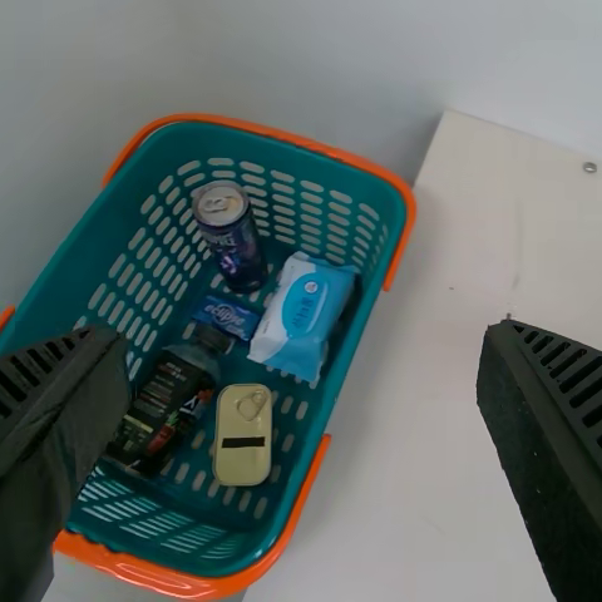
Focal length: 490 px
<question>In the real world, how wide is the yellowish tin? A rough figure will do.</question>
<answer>56 millimeters</answer>
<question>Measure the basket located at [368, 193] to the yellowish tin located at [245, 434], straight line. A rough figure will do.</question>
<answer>270 millimeters</answer>
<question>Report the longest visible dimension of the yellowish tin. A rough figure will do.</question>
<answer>99 millimeters</answer>
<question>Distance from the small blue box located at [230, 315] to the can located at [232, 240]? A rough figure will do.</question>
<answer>115 millimeters</answer>
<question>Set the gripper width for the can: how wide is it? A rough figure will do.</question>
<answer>51 millimeters</answer>
